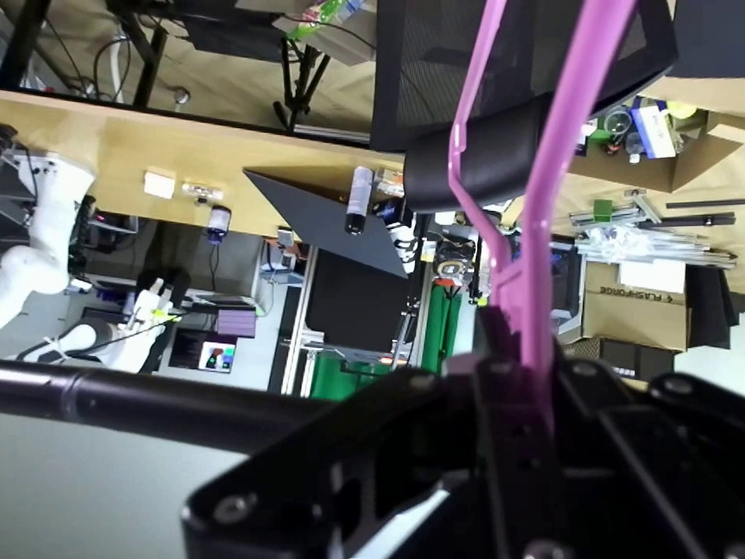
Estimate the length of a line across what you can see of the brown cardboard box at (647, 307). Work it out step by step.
Physical span ≈ 66.8 cm
Endpoints: (584, 299), (687, 313)
Span in the image = √((687 - 584)² + (313 - 299)²) = 104 px
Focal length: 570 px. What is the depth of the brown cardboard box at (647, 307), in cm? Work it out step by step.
Depth = focal length · physical span / span in the image = 570 · 66.8 / 104 = 366.1 cm
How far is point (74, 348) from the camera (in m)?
1.51
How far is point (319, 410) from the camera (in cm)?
19.7
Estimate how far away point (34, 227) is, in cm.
172.3
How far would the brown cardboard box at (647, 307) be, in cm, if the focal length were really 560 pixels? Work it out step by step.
Depth = focal length · physical span / span in the image = 560 · 66.8 / 104 = 359.7 cm
